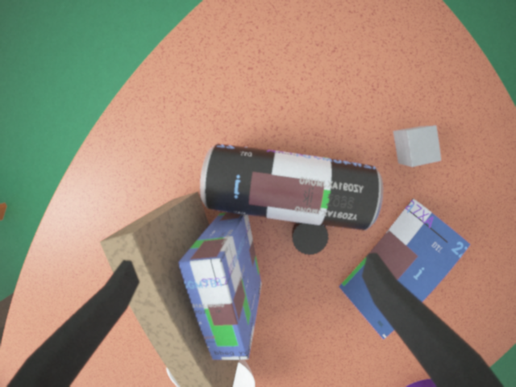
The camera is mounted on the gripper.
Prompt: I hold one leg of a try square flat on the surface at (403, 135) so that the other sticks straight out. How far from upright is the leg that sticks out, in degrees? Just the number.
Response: 89

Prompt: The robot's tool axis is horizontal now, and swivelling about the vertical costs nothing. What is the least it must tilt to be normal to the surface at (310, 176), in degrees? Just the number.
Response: 61

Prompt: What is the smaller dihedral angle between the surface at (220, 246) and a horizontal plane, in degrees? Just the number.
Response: 90

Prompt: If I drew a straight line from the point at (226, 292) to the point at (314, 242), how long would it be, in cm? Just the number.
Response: 10.8

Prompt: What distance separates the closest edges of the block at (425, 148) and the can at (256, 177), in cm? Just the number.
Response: 3.1

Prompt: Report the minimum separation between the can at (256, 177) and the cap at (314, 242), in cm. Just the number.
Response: 0.4

